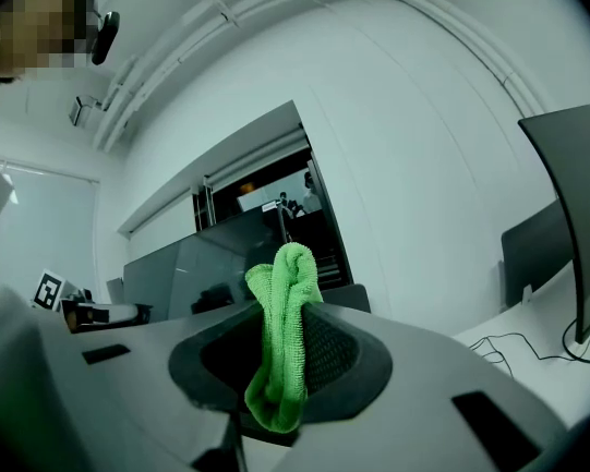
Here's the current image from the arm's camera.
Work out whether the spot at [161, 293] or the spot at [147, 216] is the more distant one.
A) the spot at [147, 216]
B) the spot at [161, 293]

A

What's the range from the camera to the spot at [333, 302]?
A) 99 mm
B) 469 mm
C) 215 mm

B

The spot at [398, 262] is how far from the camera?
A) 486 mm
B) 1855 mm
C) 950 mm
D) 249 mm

A

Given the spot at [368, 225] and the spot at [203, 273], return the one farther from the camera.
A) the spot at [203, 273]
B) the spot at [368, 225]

B

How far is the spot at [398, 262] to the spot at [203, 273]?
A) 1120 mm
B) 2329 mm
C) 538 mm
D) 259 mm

C

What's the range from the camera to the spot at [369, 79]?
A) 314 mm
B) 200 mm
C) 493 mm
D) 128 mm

C

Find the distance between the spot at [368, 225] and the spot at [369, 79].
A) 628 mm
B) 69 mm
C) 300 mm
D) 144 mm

A

